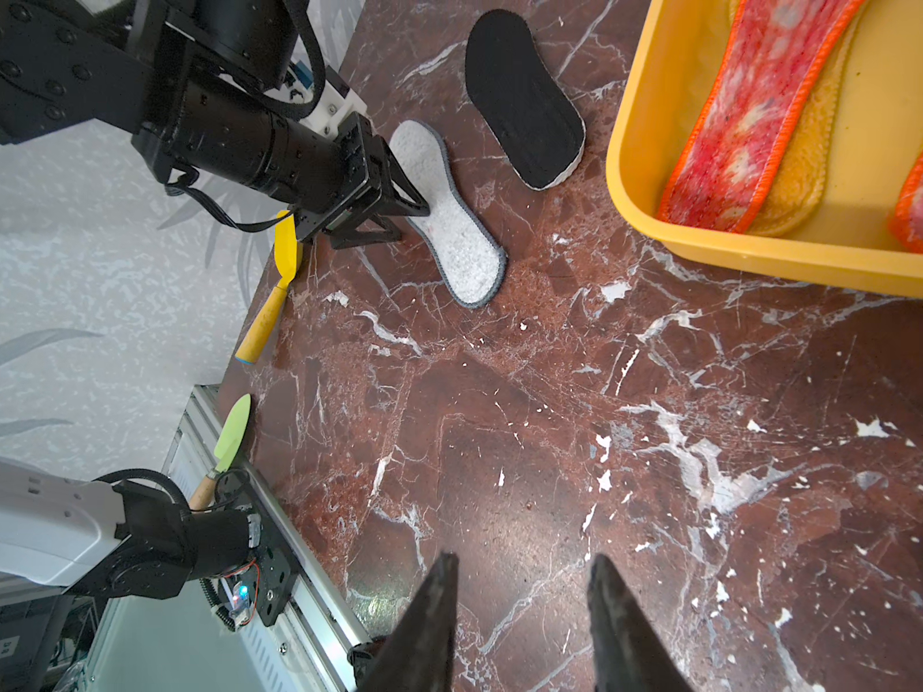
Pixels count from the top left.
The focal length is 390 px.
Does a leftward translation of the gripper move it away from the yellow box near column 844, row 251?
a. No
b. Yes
b.
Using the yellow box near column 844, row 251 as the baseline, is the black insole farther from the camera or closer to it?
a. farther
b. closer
a.
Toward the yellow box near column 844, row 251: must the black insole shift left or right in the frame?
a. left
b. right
b.
